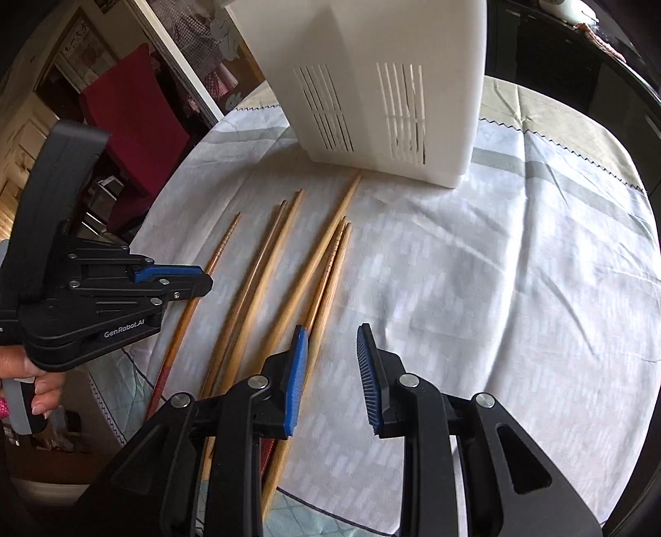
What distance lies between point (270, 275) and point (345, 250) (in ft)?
0.181

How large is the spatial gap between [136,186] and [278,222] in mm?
915

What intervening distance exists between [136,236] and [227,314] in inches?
8.29

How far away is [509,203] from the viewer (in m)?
0.147

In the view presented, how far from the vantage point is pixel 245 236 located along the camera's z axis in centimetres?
19.9

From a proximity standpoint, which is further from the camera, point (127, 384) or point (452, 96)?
point (127, 384)

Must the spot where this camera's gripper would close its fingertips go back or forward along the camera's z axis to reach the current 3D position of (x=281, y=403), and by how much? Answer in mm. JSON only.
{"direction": "back", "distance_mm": 59}

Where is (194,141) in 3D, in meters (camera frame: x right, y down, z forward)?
(-0.677, -0.663, 1.033)

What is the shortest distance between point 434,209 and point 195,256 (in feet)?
0.659

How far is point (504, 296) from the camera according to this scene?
12.7 centimetres

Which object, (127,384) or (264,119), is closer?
(127,384)

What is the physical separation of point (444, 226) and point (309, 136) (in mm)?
121

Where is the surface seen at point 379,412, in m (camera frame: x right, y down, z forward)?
(0.016, 0.043, 0.069)

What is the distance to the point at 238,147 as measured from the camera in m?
0.259

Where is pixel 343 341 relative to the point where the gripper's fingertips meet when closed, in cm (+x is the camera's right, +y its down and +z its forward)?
(0.8, 0.4, 1.7)

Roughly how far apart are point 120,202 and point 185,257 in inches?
45.21

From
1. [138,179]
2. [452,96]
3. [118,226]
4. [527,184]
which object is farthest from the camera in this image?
[118,226]

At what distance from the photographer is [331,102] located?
0.136 meters

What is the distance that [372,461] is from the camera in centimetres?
11.3

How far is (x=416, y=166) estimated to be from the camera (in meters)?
0.160

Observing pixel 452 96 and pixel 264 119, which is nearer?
pixel 452 96

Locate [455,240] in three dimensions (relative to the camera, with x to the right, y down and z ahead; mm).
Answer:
(82, -21, 149)

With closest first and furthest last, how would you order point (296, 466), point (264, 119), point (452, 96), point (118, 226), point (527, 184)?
point (452, 96)
point (296, 466)
point (527, 184)
point (264, 119)
point (118, 226)

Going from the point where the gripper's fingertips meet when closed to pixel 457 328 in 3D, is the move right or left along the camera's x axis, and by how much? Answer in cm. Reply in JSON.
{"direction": "right", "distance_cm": 7.3}

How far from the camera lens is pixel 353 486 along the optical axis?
0.356 feet

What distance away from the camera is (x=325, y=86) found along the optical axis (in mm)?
124

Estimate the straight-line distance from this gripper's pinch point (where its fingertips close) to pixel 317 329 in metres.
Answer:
0.022
